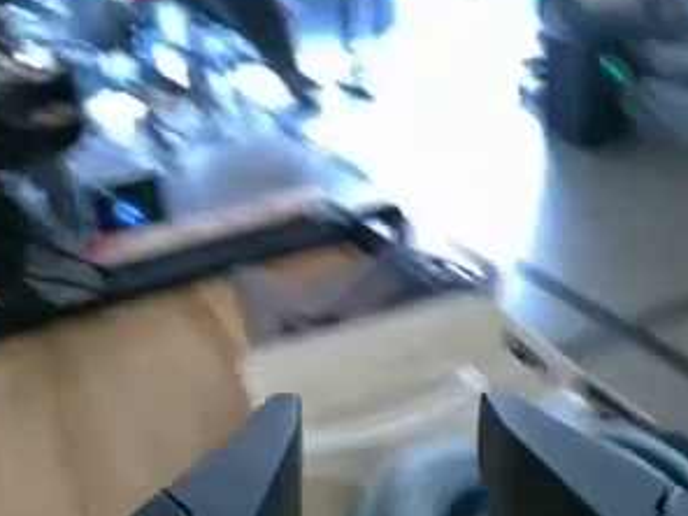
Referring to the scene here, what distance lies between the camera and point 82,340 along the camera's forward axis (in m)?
0.72

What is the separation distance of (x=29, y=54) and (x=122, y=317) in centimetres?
27.1

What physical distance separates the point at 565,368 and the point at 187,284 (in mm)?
449

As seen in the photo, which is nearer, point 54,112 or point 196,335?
point 54,112

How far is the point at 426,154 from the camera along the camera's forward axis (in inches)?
152.37

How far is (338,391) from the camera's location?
54.3 centimetres

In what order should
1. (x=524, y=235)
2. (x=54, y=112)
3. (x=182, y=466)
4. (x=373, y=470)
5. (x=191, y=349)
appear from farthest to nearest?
1. (x=524, y=235)
2. (x=191, y=349)
3. (x=54, y=112)
4. (x=182, y=466)
5. (x=373, y=470)

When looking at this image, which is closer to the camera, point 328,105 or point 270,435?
point 270,435

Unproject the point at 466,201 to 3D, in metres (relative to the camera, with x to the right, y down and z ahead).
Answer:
(0.528, -0.244, 3.310)

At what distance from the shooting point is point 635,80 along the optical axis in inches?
142.01

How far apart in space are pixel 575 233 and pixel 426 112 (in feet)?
5.14

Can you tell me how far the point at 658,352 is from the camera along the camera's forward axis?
2208mm

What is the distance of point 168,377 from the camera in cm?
64.8

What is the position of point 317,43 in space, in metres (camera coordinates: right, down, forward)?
(-0.159, -1.254, 4.507)

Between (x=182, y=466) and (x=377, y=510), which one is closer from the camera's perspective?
(x=377, y=510)

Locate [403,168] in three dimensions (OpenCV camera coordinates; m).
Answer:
(0.288, -0.434, 3.737)

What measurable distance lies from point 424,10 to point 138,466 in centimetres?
449.8

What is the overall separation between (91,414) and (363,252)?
0.34 meters

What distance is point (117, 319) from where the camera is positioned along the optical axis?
2.448 ft

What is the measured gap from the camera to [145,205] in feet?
8.91

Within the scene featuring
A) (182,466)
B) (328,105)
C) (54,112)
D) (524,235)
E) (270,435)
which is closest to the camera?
(270,435)

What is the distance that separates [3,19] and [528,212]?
276.2 cm

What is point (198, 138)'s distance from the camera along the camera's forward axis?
3.73 meters
